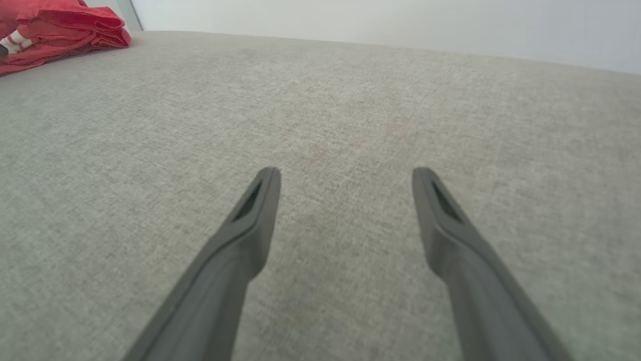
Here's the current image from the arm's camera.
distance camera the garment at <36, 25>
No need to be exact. Approximately 33 cm.
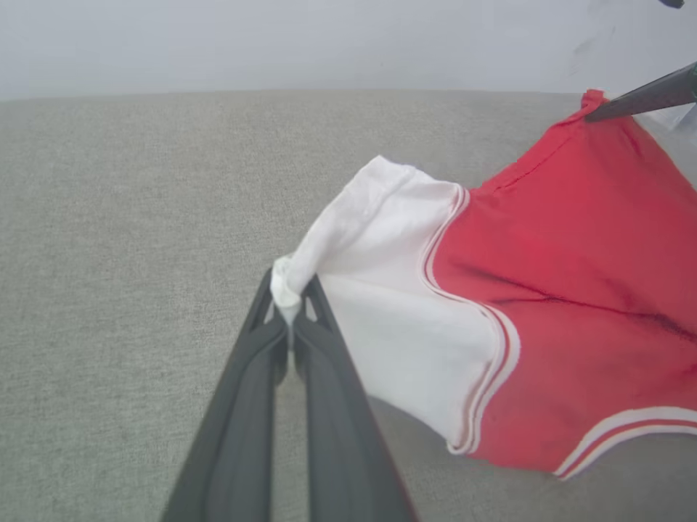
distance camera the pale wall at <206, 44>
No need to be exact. Approximately 51 cm.
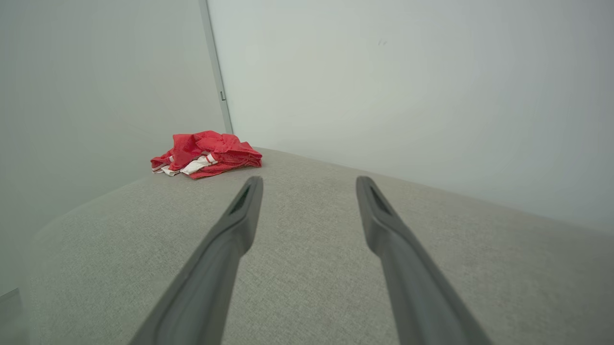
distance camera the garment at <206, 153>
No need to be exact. Approximately 51 cm.
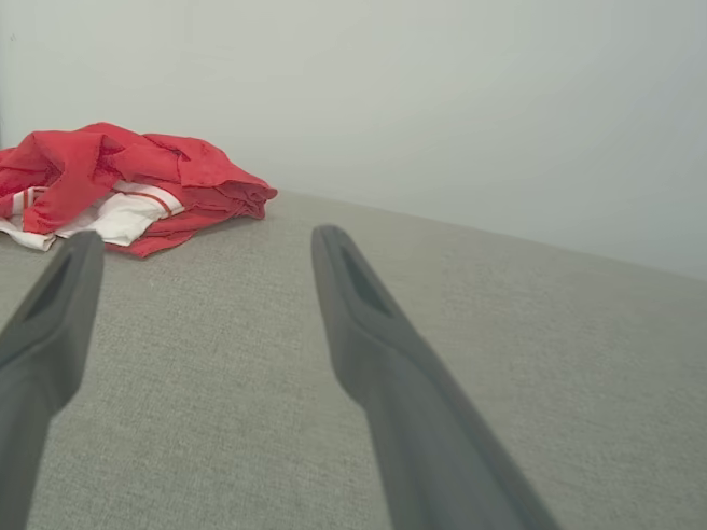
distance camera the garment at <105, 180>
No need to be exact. Approximately 39 cm.
